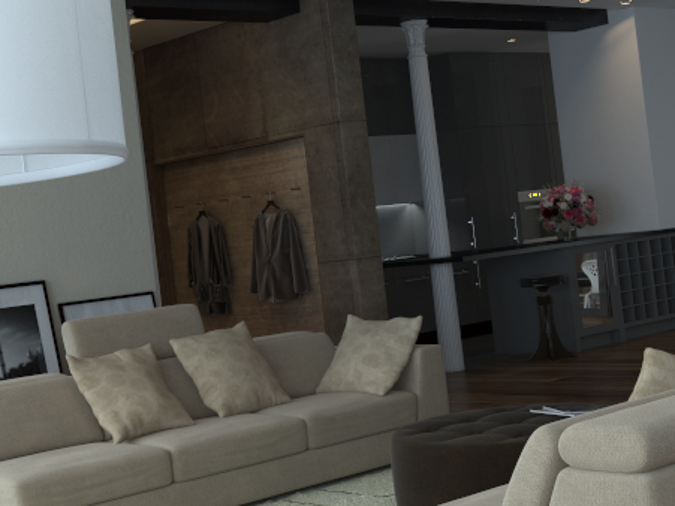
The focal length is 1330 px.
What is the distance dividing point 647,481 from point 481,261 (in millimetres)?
10982

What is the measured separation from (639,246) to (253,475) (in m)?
7.07

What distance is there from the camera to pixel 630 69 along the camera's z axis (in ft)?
40.6

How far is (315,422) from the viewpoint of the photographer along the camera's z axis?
250 inches

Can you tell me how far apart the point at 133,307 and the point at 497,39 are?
6441mm

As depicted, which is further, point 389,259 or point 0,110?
point 389,259

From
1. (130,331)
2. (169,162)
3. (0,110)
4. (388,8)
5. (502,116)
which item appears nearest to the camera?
(0,110)

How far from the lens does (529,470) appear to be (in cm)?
335

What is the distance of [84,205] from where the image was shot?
813 cm

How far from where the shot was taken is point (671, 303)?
12570 millimetres

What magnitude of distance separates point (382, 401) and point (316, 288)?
353cm

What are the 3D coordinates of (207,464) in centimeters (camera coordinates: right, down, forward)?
(-58, 94, 589)

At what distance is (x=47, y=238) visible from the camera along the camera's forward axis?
793 centimetres

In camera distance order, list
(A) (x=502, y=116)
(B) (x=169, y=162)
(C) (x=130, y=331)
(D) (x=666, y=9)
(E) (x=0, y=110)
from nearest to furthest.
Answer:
(E) (x=0, y=110) → (C) (x=130, y=331) → (B) (x=169, y=162) → (D) (x=666, y=9) → (A) (x=502, y=116)

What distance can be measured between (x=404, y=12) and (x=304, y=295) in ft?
7.93

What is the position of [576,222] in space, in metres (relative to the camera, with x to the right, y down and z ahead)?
(2.11, -0.28, 11.90)

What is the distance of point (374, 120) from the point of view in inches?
540

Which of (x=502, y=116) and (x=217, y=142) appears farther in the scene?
(x=502, y=116)

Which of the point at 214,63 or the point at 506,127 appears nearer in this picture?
the point at 214,63

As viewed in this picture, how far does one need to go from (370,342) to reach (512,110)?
8.08m

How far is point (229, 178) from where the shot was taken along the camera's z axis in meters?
10.8

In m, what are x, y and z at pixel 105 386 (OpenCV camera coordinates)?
(-1.07, 0.62, 6.09)

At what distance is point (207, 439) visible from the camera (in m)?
5.94
